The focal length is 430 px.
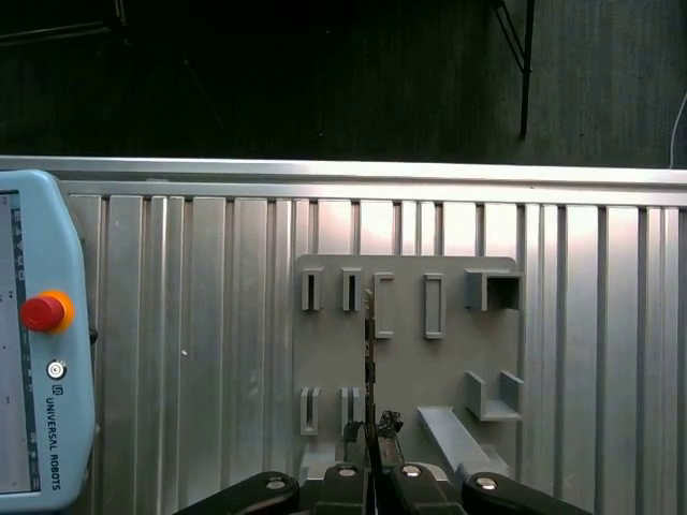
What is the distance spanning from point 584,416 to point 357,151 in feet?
3.160

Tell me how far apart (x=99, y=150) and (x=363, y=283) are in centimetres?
114.7

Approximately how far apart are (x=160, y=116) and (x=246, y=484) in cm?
131.3

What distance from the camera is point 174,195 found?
0.403 metres

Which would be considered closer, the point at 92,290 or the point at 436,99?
the point at 92,290

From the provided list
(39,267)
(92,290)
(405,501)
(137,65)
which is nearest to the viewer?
(405,501)

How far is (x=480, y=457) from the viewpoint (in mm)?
281

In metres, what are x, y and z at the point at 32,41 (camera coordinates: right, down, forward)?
(-0.785, -0.563, 1.068)

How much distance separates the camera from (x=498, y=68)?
124.1 cm

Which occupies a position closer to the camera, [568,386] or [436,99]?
[568,386]

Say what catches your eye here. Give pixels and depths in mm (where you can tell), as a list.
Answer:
- control pendant (32, 343): 359 mm
- memory stick (370, 354)

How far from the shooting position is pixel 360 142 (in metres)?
1.225

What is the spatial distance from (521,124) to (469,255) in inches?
39.50

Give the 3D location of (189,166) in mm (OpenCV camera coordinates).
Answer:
(-145, -91, 402)

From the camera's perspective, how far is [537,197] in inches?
16.03

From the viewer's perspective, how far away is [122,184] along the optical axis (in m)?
0.401

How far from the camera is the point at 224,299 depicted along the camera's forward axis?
0.401 meters

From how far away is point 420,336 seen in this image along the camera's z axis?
15.59 inches
